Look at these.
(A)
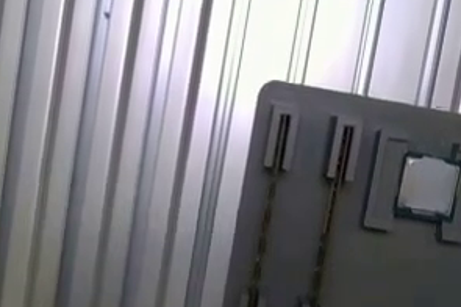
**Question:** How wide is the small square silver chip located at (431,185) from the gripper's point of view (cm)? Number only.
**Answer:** 3.3

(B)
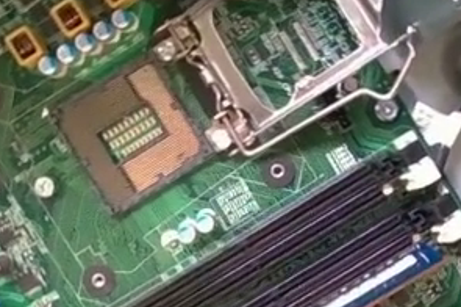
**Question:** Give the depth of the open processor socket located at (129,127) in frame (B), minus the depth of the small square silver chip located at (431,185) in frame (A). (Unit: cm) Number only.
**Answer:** -14.2

